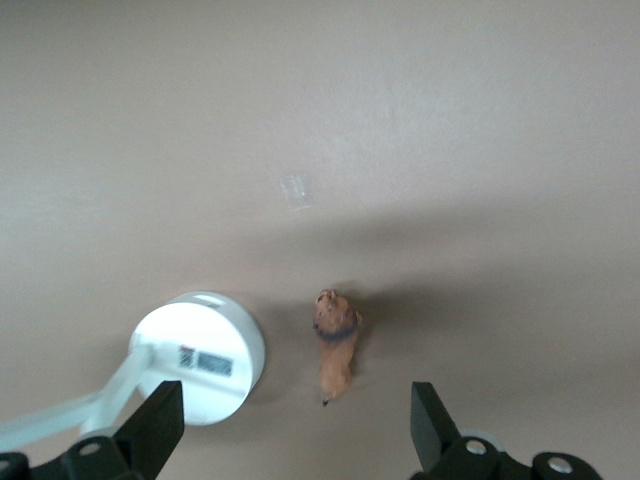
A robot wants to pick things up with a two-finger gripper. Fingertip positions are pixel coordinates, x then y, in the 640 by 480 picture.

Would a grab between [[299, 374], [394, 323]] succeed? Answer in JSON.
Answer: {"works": false, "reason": "slips"}

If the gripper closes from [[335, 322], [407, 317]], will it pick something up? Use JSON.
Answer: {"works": false, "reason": "finger_hits_object"}

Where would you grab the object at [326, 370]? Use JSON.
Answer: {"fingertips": [[306, 341], [370, 344]]}

